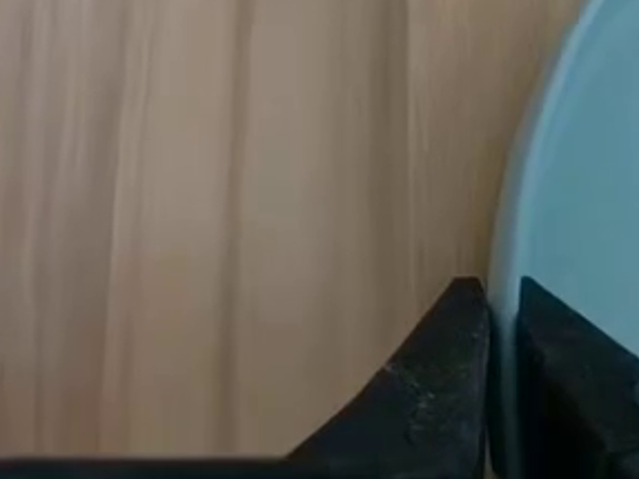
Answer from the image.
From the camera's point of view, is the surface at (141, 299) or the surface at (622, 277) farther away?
surface at (141, 299)
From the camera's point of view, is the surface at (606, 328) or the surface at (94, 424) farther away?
surface at (94, 424)
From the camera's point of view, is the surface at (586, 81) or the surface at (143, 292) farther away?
surface at (143, 292)
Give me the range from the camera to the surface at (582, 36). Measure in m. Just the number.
0.113
